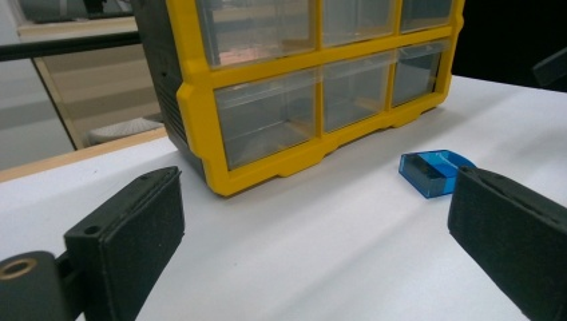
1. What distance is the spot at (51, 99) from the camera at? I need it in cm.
111.7 centimeters or so.
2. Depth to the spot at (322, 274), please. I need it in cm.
Close to 20.2 centimeters.
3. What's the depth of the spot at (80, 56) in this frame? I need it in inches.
The camera is 44.6 inches from the spot at (80, 56).
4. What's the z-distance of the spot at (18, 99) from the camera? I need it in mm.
Maybe 1051 millimeters.
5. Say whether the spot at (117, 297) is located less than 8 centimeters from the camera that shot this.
yes
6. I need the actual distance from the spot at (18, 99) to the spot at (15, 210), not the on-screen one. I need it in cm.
About 107.4 centimeters, straight-line.
